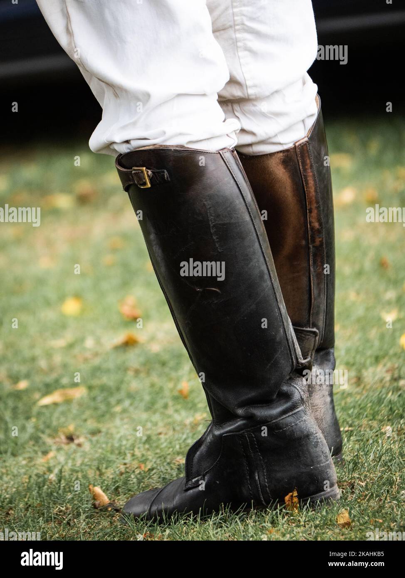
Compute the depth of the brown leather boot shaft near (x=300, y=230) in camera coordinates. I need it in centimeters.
135.0 cm.
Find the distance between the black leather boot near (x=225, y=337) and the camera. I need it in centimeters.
121.9 cm.
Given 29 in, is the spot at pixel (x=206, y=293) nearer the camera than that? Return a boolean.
False
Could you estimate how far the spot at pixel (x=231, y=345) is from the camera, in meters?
1.220 m.
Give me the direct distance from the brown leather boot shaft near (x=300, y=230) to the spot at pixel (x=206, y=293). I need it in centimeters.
20.3 cm.
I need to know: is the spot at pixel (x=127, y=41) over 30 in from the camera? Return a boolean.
True
